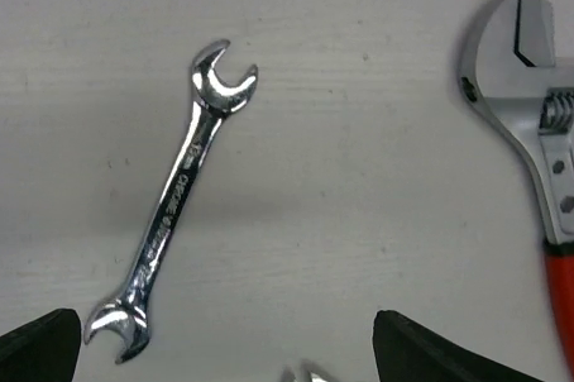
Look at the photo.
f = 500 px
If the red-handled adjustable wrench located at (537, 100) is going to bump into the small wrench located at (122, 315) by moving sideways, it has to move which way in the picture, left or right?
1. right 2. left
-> 2
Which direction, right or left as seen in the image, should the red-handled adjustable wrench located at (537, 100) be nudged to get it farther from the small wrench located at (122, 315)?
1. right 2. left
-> 1
